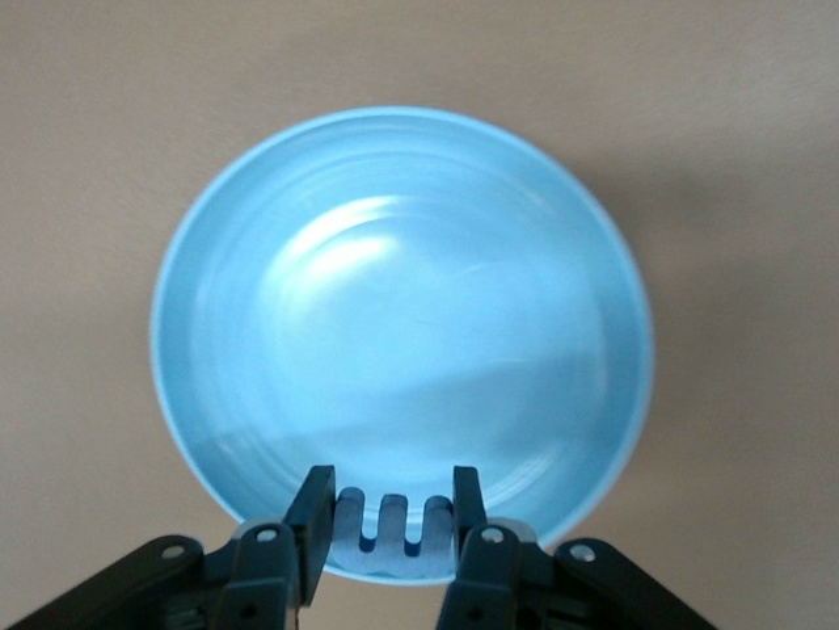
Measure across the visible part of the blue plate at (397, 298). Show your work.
Physical span ≈ 19.5 cm
Edge pixels: (154, 301), (652, 345)
Span in the image = √((652 - 154)² + (345 - 301)²) = 500 px
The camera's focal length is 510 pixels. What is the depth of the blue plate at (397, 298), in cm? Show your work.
Distance from the camera = focal length · physical span / span in the image = 510 · 19.5 / 500 = 19.9 cm
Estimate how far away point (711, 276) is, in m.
0.211
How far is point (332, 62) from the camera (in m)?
0.201
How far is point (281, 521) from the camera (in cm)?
12.3
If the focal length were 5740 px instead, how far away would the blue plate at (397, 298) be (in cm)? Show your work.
Distance from the camera = focal length · physical span / span in the image = 5740 · 19.5 / 500 = 223.9 cm
